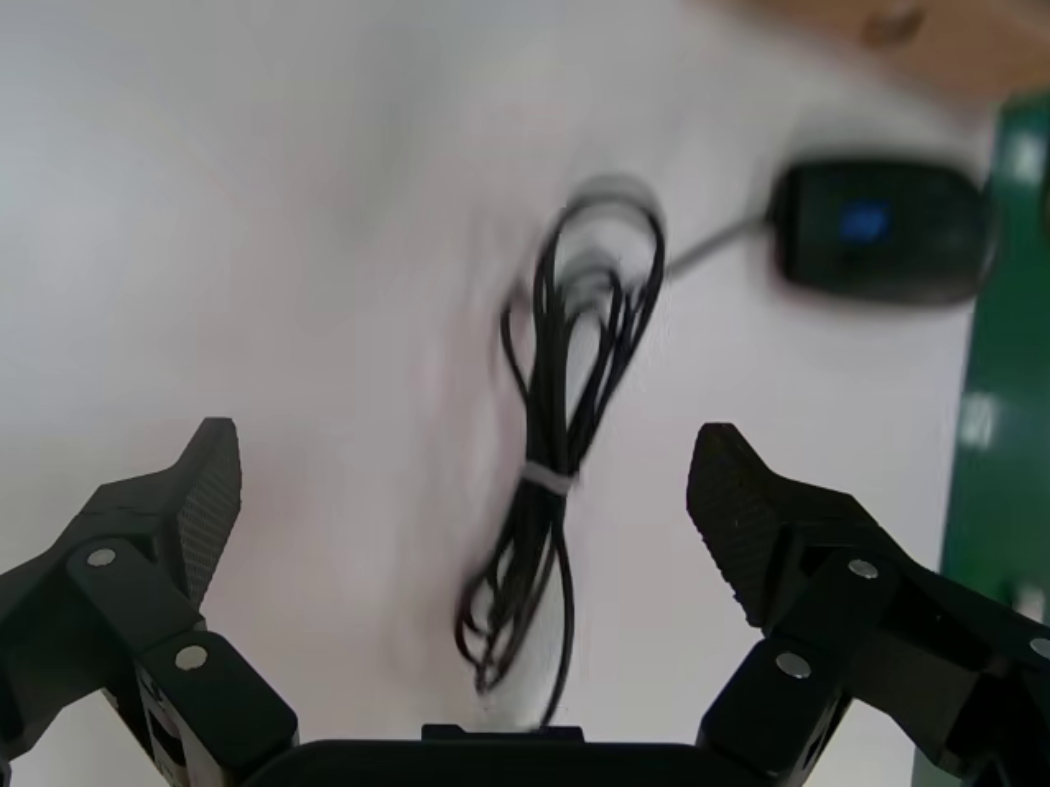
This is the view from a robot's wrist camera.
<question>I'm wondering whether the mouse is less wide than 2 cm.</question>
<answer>no</answer>
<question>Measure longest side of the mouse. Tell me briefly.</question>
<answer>Approximately 8.9 cm.</answer>
